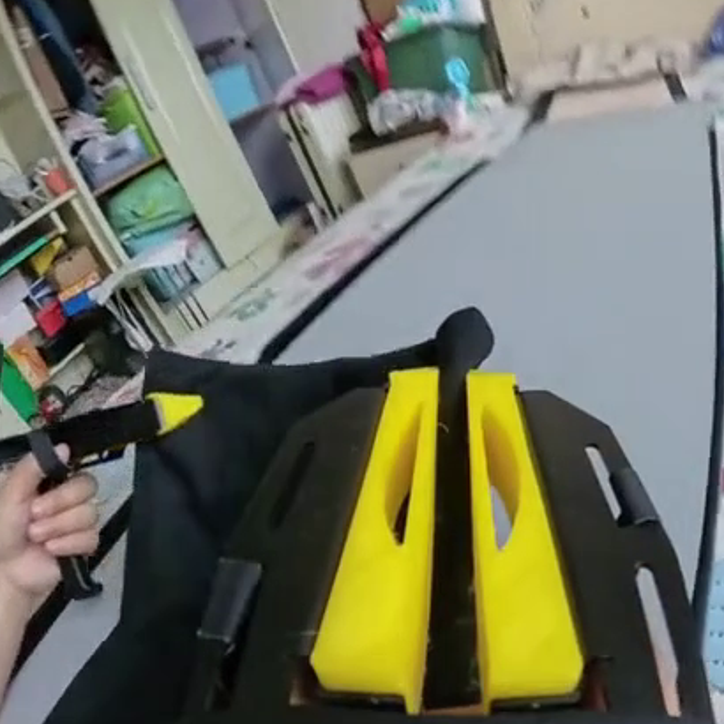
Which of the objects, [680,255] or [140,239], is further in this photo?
[140,239]

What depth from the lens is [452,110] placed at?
3.550 m

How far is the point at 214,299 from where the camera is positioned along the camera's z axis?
5163mm

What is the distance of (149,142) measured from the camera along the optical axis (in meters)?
4.678

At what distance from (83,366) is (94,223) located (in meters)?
1.524

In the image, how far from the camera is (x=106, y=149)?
443.5 centimetres

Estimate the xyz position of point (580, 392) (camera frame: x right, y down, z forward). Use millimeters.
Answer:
(307, 43, 659)

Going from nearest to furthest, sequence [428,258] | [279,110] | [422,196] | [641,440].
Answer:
[641,440] → [428,258] → [422,196] → [279,110]

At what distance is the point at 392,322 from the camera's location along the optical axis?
111.1 centimetres

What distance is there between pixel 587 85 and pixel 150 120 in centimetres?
404.3

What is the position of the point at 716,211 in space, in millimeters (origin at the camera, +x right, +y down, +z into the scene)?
(776, -355, 903)

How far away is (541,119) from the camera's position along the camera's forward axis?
2622 mm

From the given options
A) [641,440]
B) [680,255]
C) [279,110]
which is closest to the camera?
[641,440]

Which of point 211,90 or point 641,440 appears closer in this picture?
point 641,440

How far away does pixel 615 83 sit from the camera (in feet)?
8.878

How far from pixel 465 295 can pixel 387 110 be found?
3.542m

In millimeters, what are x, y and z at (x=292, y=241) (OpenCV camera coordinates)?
(-805, -1343, 5552)

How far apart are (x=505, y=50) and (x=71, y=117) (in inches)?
160.92

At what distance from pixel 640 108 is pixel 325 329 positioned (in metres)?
1.925

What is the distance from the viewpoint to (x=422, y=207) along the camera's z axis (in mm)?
1810

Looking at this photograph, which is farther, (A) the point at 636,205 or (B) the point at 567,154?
(B) the point at 567,154

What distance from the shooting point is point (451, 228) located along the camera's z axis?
4.793 feet

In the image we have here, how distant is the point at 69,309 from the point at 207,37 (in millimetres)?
3277
